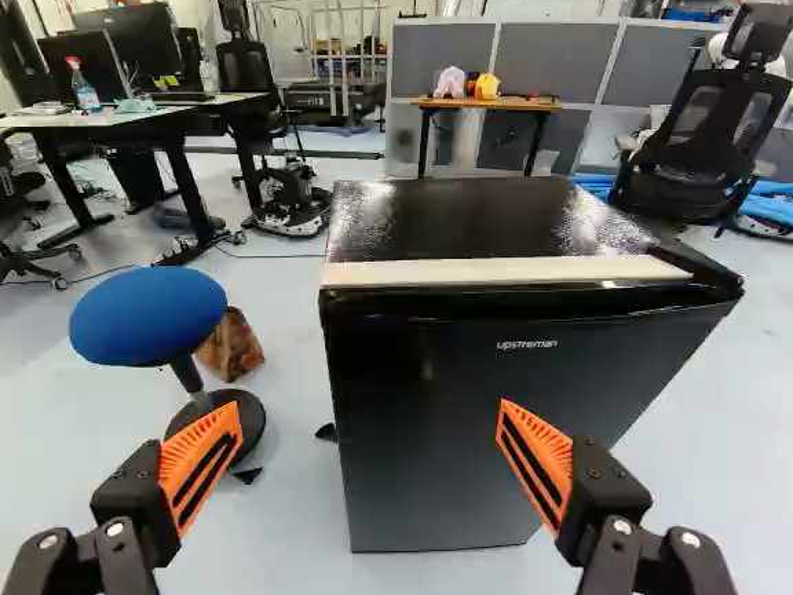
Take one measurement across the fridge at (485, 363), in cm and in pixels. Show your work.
Physical size ≈ 44.9 cm
Edges: (328, 367), (688, 359)
Apparent size = √((688 - 328)² + (367 - 359)²) = 360 px
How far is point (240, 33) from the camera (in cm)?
195.6
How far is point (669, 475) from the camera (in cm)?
97.3
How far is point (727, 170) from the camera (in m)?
1.384
